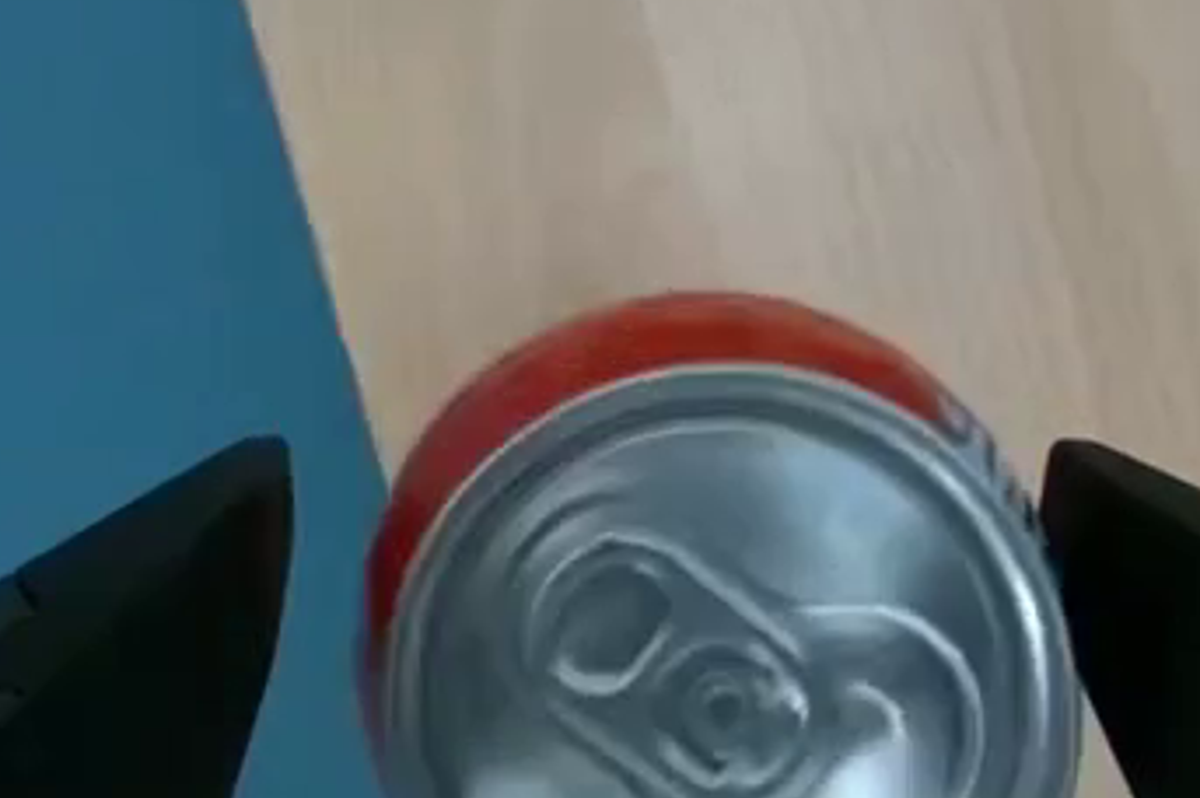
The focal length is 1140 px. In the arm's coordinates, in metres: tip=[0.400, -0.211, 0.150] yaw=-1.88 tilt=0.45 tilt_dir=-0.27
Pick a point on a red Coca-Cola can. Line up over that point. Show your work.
Red Coca-Cola can: pixel (718, 691)
Spot straight below the gripper: (684, 494)
Error right in the picture ≈ 0.001 m
Error up in the picture ≈ -0.014 m
Picture right, in the arm's axes = (cos(yaw), sin(yaw)) = (cos(-1.88), sin(-1.88)) = (-0.304, -0.953)
Picture up, in the arm's axes = (-sin(yaw), cos(yaw)) = (0.953, -0.304)
Move = error right · picture right + error up · picture up = 0.001 · (-0.304, -0.953) + (-0.014) · (0.953, -0.304) = (-0.014, 0.003) m
Target = tip + move = (0.400, -0.211) + (-0.014, 0.003) = (0.386, -0.208) m
Length of the move = √((-0.014)² + 0.003²) = 0.014 m
Lined up to begin with (within 0.02 m)? 0.014 < 0.02, so yes
